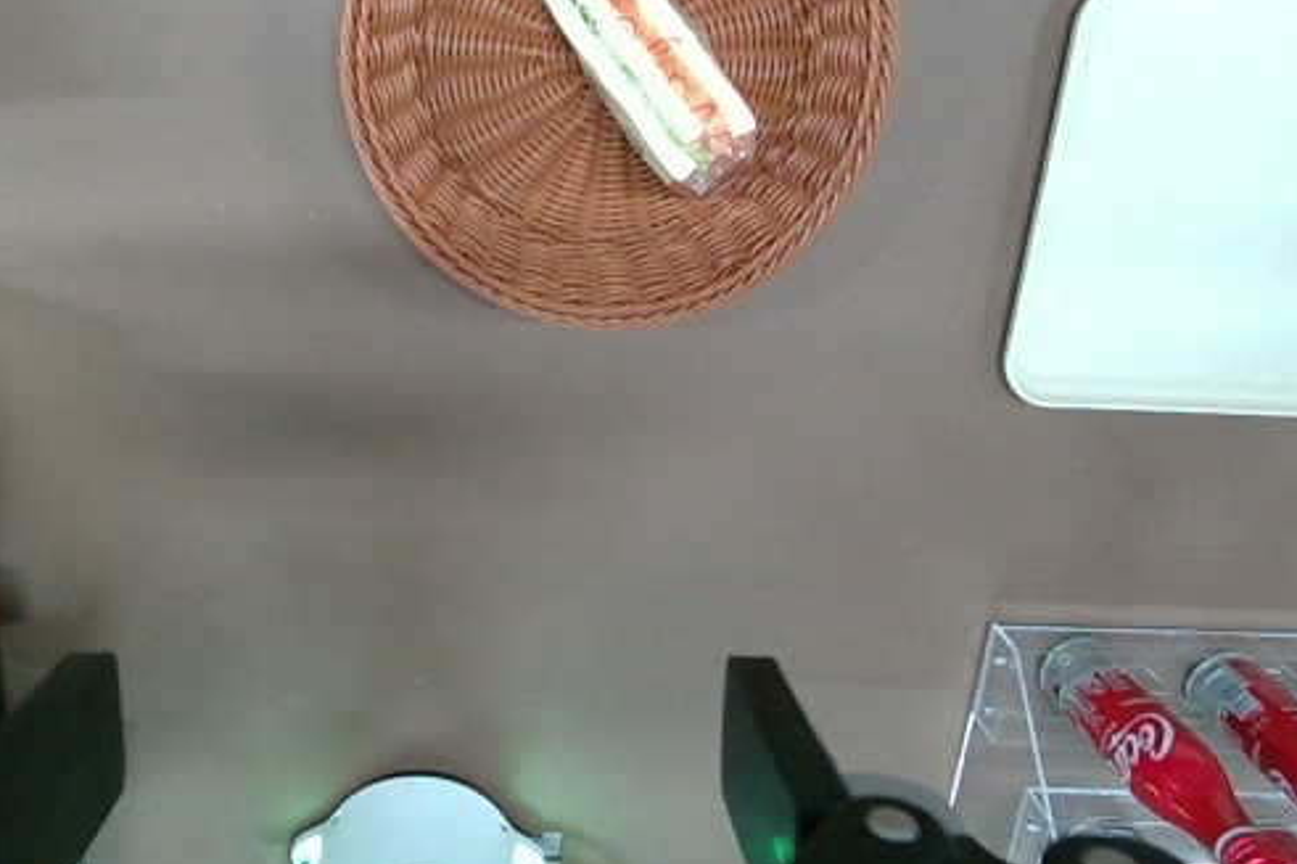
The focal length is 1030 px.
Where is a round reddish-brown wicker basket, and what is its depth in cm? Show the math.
Pixel: (495, 157)
Endpoints: (344, 38), (896, 38)
Apparent span = 896 - 344 = 552 px
Real span ~ 29.0 cm
Depth = focal length * real span / apparent span = 1030 * 29.0 / 552 = 54.1 cm
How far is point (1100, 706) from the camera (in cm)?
68.1
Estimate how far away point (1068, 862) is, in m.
0.097
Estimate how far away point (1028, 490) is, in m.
0.682
